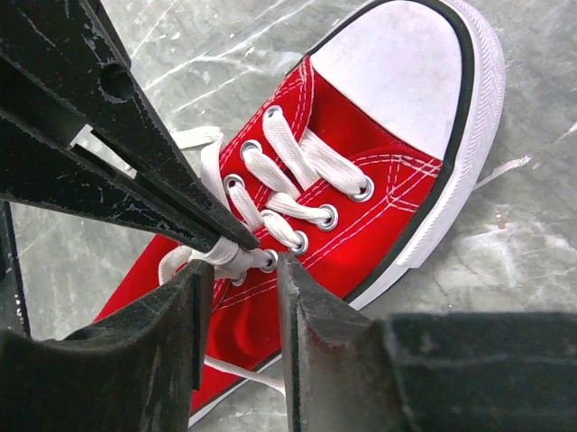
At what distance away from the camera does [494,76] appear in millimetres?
133

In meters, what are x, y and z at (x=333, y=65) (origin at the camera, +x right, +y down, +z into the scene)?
(0.016, -0.056, 0.147)

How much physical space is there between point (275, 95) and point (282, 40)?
0.072m

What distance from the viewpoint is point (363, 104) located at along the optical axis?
0.140 meters

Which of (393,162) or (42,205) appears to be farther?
(393,162)

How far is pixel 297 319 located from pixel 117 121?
63 millimetres

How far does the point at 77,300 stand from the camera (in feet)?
0.847

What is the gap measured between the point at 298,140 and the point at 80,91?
8.6cm

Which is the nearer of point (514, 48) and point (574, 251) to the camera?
point (574, 251)

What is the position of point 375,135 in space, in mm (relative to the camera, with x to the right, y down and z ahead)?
(30, -28, 139)

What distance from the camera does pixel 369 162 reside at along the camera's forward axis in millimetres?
138

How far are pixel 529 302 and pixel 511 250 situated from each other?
0.019 meters

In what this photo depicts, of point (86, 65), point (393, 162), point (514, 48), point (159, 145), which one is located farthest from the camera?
point (514, 48)

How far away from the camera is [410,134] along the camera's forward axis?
134 millimetres

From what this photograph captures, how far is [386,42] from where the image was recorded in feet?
0.451

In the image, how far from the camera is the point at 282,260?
13.5cm

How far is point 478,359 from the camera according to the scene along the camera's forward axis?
3.3cm

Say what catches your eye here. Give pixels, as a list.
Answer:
- white laces (295, 166)
